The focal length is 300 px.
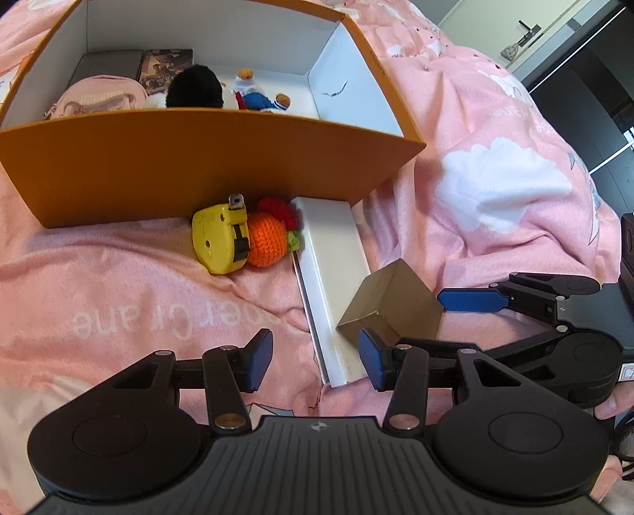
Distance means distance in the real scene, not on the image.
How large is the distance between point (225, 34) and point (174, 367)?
1.108 ft

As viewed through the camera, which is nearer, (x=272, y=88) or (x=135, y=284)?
(x=135, y=284)

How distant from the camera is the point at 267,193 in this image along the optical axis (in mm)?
223

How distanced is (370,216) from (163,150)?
211mm

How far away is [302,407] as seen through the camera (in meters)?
0.21

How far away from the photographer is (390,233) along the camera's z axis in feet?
0.91

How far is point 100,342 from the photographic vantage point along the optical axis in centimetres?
14.2

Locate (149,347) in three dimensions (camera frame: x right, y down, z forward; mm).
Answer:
(-108, 53, 162)

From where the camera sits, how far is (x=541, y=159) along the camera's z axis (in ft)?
0.77

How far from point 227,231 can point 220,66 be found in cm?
24.7

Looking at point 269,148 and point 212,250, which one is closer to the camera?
point 269,148

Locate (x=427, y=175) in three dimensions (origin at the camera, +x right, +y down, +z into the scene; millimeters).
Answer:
(110, -89, 272)

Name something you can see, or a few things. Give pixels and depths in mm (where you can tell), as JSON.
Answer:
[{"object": "orange crochet fruit", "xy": [265, 245], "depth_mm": 210}, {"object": "orange box", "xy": [198, 166], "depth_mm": 165}, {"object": "window", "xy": [586, 99]}, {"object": "pink pouch", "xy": [99, 99], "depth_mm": 144}, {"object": "yellow tape measure", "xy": [220, 237], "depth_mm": 194}, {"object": "small brown cardboard box", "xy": [392, 305], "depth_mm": 193}]

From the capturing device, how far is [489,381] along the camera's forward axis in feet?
0.25

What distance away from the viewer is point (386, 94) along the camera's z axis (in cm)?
23.2

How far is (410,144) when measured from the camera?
0.20 metres

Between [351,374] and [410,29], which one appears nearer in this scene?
[351,374]

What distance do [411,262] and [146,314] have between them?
8.51 inches
